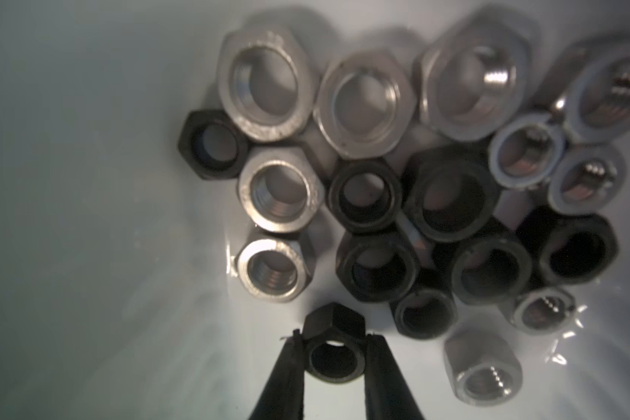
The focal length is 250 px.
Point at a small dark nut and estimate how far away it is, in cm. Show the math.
Location: (363, 218)
Endpoints: (326, 198), (402, 193)
Size in pixels = √((402 - 326)² + (198 - 193)²) = 76 px
Physical size ≈ 2.2 cm
Distance = focal length · physical size / size in pixels = 250 · 2.2 / 76 = 7.2 cm
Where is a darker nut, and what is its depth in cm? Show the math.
Location: (333, 328)
Endpoints: (304, 342), (364, 342)
Size in pixels = 364 - 304 = 60 px
Physical size ≈ 2.1 cm
Distance = focal length · physical size / size in pixels = 250 · 2.1 / 60 = 8.8 cm
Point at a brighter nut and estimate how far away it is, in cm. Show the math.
Location: (276, 259)
Endpoints: (273, 301), (278, 235)
Size in pixels = √((278 - 273)² + (301 - 235)²) = 66 px
Physical size ≈ 2.2 cm
Distance = focal length · physical size / size in pixels = 250 · 2.2 / 66 = 8.3 cm
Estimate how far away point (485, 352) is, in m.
0.09
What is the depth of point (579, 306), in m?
0.09
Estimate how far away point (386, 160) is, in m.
0.08
